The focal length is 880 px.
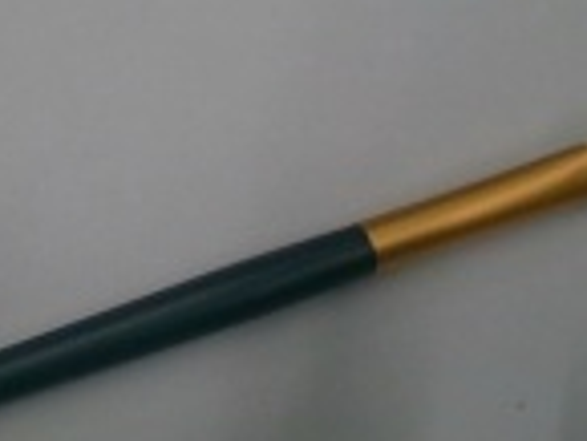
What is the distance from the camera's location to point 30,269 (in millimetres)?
119

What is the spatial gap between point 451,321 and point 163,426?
43 mm

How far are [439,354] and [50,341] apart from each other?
2.12 inches

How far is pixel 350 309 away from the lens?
0.127m

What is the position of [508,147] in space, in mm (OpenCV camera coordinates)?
(30, -10, 138)

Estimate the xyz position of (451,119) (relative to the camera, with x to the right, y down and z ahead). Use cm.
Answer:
(2.2, -1.5, 13.8)

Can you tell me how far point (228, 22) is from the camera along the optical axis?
0.135 metres

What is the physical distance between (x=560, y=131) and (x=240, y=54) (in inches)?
1.88

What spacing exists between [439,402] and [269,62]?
54 millimetres

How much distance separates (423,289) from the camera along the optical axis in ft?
0.428

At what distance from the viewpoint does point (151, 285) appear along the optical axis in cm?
12.3

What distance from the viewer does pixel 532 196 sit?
13.4 cm

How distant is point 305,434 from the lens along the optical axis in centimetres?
12.2

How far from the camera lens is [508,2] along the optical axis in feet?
0.474

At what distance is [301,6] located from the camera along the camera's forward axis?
138 millimetres

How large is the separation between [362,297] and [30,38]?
62mm

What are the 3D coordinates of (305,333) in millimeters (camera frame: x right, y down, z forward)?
(1, 16, 125)

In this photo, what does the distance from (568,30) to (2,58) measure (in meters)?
0.085
